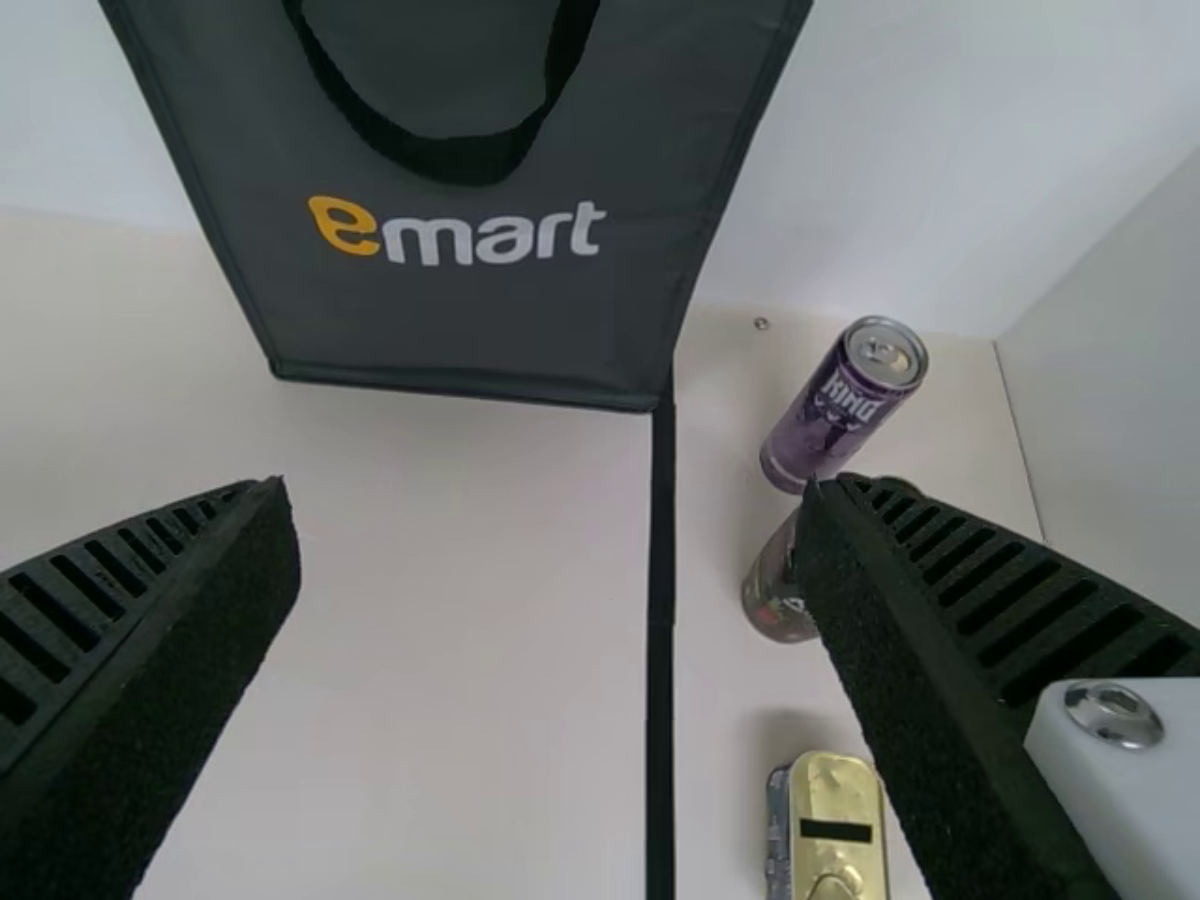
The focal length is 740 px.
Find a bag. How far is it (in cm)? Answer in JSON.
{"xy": [452, 195], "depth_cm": 35.5}
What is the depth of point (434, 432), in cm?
54.6
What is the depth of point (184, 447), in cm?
51.0
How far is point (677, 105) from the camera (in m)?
0.328
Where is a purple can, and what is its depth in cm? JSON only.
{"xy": [876, 364], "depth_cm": 44.5}
